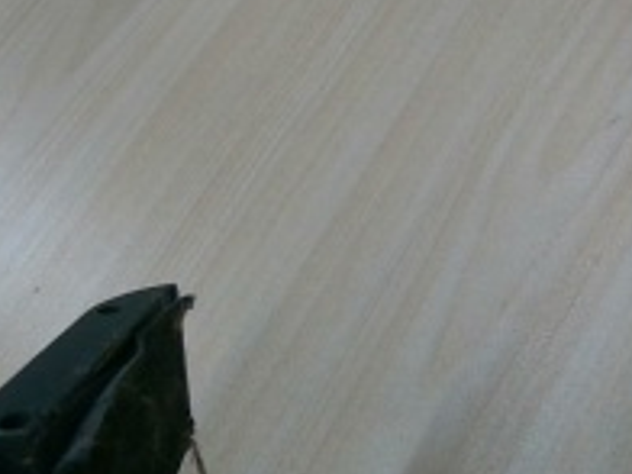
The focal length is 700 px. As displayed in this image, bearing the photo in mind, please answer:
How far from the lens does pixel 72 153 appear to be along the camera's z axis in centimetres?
23.2

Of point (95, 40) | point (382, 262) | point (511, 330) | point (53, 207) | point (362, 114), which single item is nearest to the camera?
point (511, 330)

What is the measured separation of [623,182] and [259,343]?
89 mm

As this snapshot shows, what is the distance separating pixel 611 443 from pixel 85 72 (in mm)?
208

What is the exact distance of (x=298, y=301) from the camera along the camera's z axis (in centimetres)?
16.6

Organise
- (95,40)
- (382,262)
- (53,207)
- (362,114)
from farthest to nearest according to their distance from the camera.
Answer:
1. (95,40)
2. (53,207)
3. (362,114)
4. (382,262)

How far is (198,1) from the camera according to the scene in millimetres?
243

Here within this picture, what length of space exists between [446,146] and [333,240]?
0.116 feet

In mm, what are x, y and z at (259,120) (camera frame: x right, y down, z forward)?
(-15, -32, 202)

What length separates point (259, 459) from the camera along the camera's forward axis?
151 millimetres

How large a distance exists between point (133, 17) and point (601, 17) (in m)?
0.160

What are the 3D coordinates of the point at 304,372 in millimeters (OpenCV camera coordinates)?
(-2, 30, 156)

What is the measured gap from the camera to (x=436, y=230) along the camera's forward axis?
0.518 feet

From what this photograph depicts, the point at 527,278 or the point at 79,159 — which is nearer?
the point at 527,278

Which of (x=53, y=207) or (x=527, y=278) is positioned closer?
(x=527, y=278)

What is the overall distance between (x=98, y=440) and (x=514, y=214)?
0.342 ft

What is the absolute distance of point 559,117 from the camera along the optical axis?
158 mm

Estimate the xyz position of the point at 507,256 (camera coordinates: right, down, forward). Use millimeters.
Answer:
(41, 4, 147)

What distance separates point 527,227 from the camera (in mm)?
148

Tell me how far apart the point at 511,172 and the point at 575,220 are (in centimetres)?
2.0

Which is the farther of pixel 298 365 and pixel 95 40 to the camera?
pixel 95 40

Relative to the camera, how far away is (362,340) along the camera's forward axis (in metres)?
0.153

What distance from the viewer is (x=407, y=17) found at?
0.641 ft
